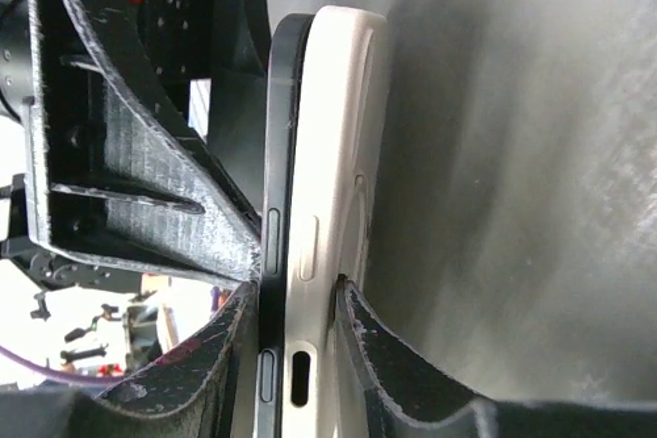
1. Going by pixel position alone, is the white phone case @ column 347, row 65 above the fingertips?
yes
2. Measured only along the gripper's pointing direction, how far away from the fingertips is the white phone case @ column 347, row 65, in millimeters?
26
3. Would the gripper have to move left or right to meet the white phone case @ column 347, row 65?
right
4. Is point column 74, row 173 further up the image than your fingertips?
yes
